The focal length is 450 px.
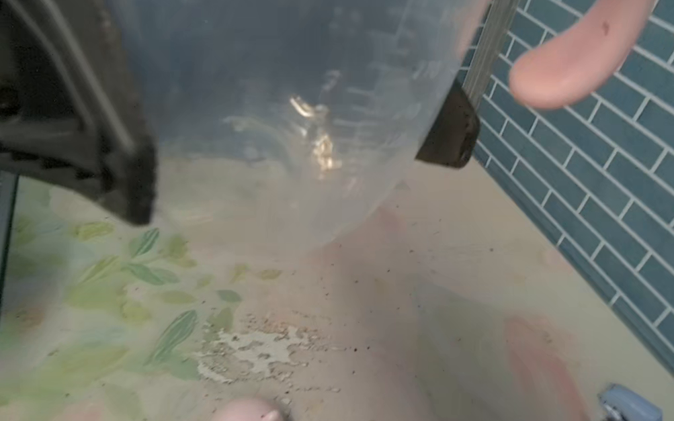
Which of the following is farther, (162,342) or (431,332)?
(431,332)

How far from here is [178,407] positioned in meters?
0.427

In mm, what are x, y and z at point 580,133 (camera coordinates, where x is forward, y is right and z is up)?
(688, 397, 116)

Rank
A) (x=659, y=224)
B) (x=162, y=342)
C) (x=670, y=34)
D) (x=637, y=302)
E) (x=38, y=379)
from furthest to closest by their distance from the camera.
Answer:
(x=637, y=302) > (x=659, y=224) > (x=670, y=34) > (x=162, y=342) > (x=38, y=379)

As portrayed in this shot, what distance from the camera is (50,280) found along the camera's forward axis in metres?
0.496

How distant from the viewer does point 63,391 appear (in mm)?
420

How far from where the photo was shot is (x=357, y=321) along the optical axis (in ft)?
1.746

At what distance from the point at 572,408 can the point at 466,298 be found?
16.9 centimetres

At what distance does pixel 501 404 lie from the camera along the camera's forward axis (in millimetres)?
489

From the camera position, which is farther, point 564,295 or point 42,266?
point 564,295

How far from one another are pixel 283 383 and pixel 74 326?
0.663 feet

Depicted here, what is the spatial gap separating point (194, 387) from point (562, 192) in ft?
2.028

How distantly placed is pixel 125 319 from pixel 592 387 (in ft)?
1.745

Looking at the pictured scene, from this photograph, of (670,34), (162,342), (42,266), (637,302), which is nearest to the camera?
(162,342)

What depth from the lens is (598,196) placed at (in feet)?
2.213

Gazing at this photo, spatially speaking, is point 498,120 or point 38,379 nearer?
point 38,379

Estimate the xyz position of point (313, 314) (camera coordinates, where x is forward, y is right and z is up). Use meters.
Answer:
(0.526, -0.022, -0.109)

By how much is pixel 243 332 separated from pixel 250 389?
0.199 feet

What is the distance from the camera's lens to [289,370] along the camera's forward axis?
47.1 cm

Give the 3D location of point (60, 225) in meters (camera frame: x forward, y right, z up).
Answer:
(0.549, -0.304, -0.014)

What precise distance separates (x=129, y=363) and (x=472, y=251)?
18.15 inches

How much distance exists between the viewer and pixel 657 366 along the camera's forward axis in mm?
574

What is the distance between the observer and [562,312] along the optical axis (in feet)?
2.027
